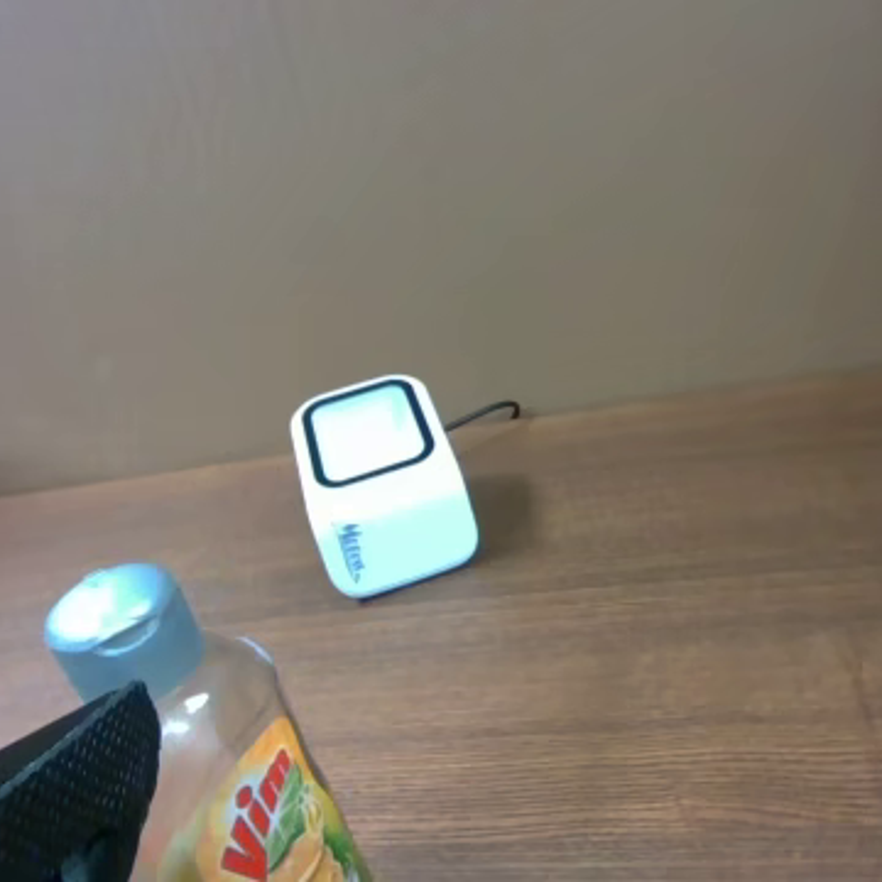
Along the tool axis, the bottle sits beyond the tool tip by 7 cm.
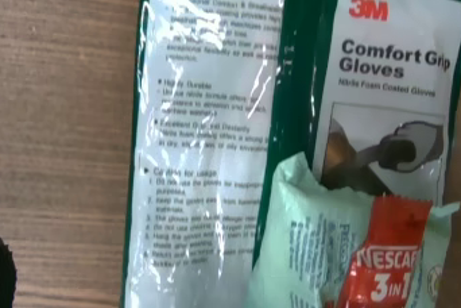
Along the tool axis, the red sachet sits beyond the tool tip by 2 cm.
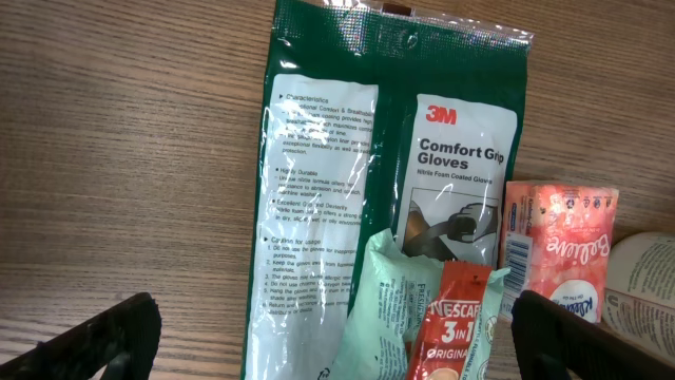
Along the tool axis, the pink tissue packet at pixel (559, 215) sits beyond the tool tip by 7 cm.
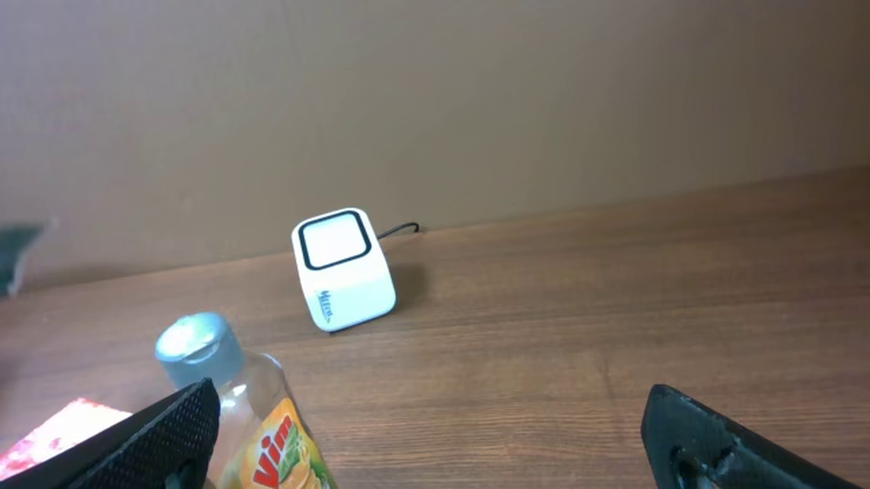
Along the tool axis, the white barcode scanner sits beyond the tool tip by 32 cm.
